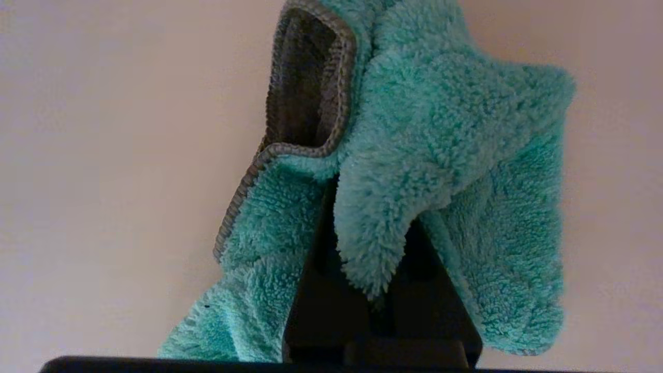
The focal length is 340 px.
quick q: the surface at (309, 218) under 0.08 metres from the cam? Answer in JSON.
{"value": false}
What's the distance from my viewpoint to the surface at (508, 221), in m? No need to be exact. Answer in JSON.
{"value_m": 0.13}
